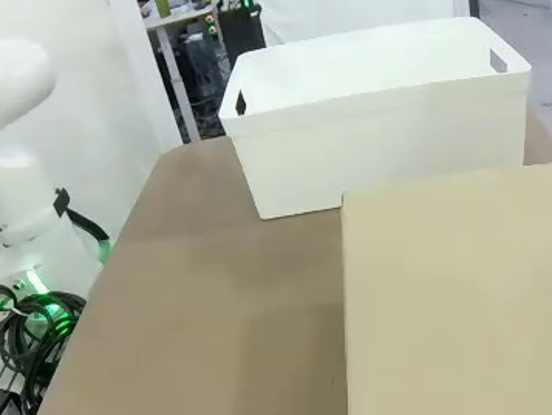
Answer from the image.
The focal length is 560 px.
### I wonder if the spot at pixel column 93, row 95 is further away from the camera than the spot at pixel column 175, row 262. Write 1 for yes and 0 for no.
1

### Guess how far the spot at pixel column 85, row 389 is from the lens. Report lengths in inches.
20.0

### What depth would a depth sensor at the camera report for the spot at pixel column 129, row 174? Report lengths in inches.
81.7

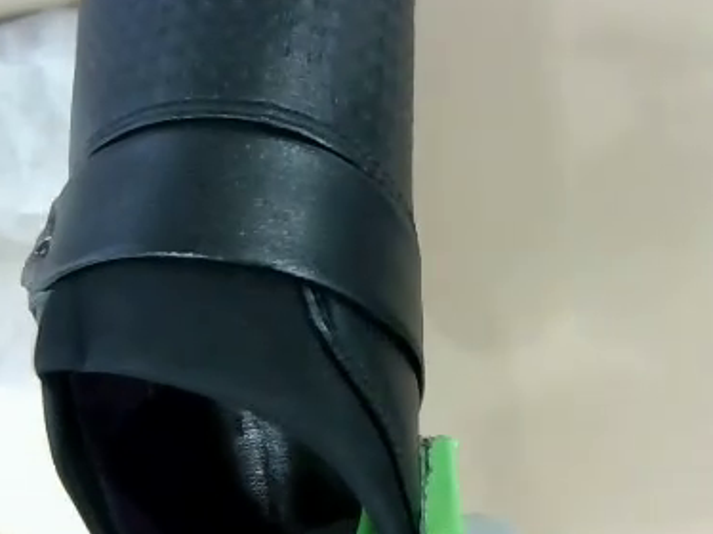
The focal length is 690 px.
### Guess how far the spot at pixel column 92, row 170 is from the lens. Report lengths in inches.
4.1

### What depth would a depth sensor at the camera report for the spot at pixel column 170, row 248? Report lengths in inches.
3.6

